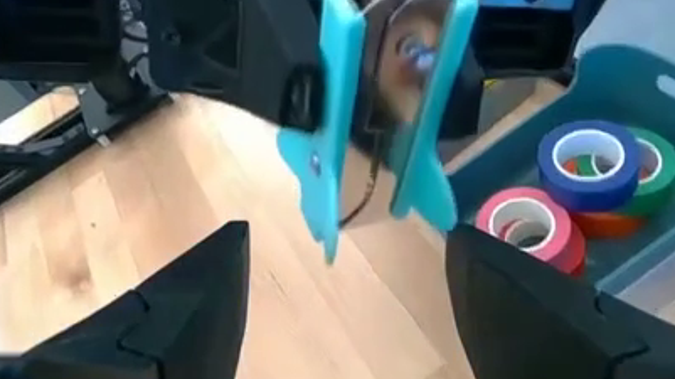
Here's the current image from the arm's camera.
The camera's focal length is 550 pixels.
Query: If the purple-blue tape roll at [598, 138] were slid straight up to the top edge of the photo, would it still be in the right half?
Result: yes
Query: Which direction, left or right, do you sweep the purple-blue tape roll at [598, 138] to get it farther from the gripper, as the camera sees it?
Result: right
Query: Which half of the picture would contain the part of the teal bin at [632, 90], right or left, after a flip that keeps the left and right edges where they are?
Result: right
